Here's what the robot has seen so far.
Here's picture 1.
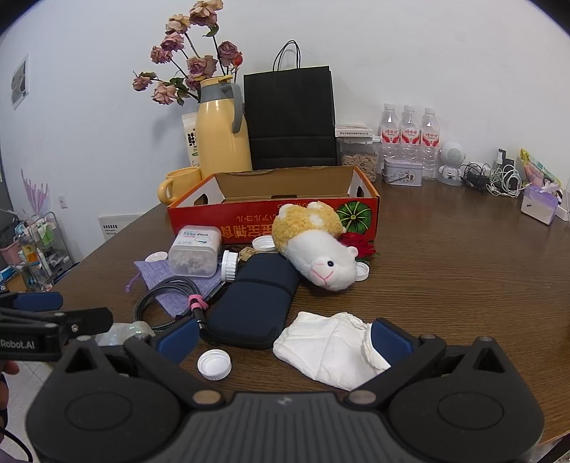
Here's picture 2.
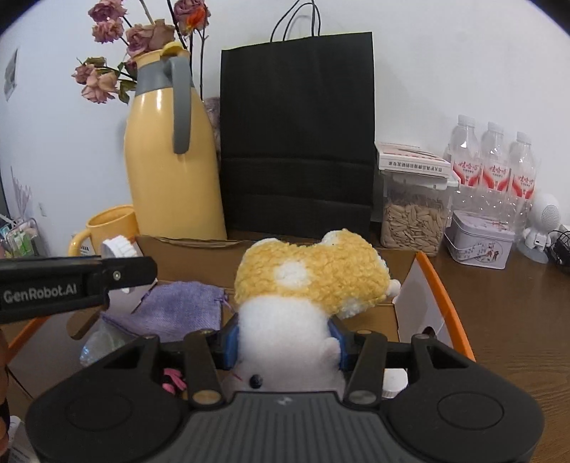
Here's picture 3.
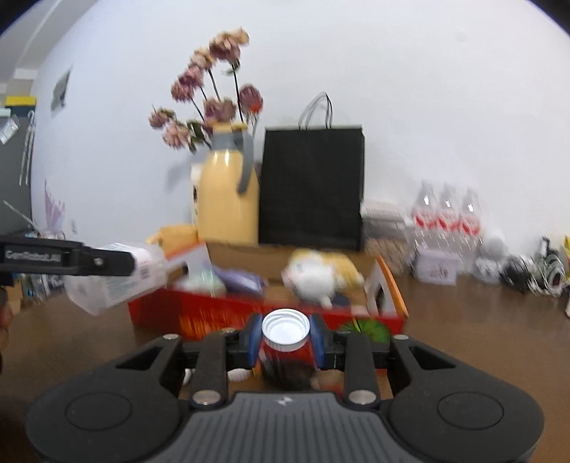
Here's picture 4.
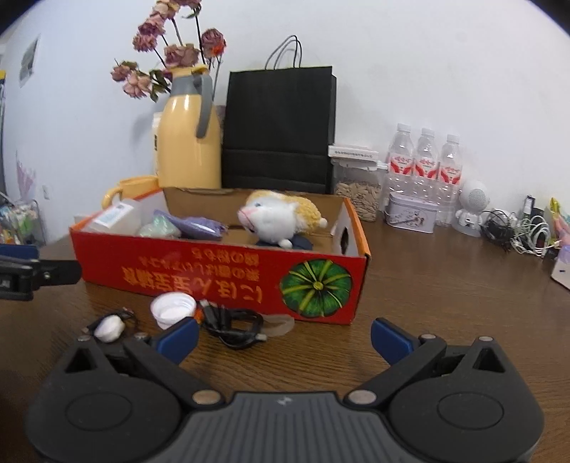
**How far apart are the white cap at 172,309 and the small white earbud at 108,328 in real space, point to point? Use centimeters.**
roughly 6.3 centimeters

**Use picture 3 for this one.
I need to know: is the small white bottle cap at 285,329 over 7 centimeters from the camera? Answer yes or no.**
yes

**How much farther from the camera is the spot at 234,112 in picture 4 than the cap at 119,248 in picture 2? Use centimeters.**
39.5 centimeters

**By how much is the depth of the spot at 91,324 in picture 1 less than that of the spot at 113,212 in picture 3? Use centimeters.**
91.7 centimeters

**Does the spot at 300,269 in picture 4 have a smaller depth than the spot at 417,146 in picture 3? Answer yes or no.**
yes

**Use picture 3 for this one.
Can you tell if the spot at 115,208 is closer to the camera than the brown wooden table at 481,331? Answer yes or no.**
no

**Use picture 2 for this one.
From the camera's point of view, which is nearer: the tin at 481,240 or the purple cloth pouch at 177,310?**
the purple cloth pouch

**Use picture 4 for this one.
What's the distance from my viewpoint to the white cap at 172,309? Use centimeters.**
roughly 21.4 centimeters

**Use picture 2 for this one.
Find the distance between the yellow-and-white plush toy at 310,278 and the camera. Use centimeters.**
roughly 13.2 centimeters

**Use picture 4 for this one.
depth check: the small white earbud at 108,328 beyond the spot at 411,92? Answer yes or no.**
no

